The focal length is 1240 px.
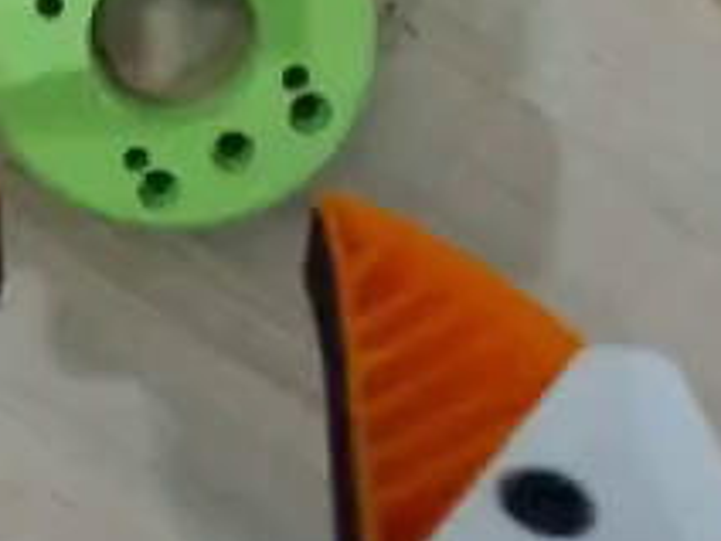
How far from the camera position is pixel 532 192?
12.41 inches

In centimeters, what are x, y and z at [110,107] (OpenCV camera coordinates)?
(-5.5, -3.6, 27.2)

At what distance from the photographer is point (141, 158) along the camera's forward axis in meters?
0.282

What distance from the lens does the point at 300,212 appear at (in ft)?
1.010

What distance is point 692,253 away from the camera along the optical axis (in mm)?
328

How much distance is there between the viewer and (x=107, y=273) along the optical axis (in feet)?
1.005

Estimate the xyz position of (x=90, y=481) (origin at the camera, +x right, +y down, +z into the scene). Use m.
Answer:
(-0.071, 0.056, 0.327)

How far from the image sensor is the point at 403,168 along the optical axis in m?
0.308

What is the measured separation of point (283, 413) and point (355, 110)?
0.088 meters

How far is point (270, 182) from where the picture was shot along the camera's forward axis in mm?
283

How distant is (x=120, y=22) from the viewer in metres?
0.282

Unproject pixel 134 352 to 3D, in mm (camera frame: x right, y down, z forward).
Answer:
(-57, 21, 315)

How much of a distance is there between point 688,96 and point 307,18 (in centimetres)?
9.8

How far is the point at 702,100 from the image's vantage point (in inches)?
12.34

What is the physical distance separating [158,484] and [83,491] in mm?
20
